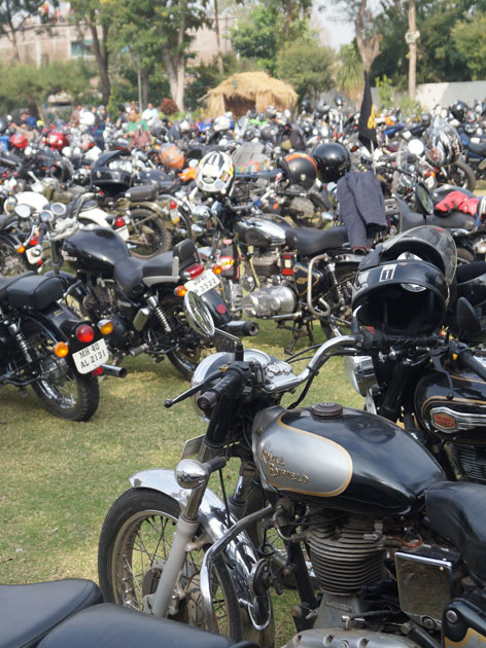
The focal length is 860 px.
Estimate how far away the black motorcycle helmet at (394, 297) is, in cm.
299.4
